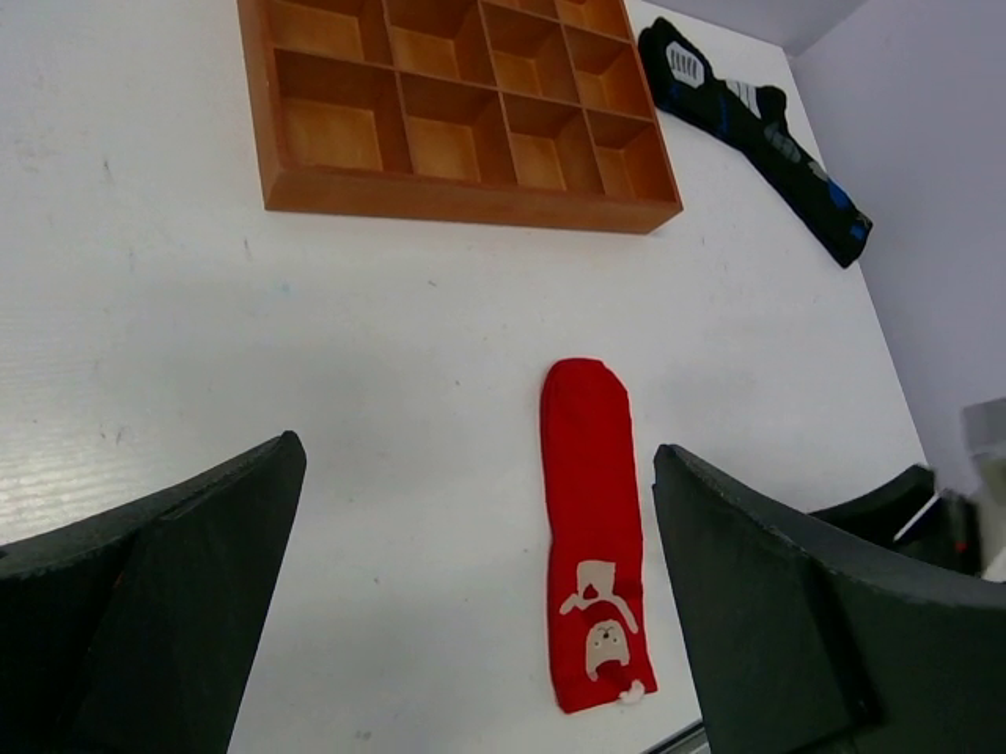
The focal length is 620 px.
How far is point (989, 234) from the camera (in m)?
0.676
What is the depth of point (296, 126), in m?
0.420
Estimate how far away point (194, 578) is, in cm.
9.8
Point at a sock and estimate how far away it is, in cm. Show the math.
Location: (599, 660)
Opposite edges: (574, 360), (605, 703)
Size in pixels = √((605 - 574)² + (703 - 360)²) = 344 px
Physical size ≈ 24.6 cm
Depth = focal length · physical size / size in pixels = 620 · 24.6 / 344 = 44.3 cm
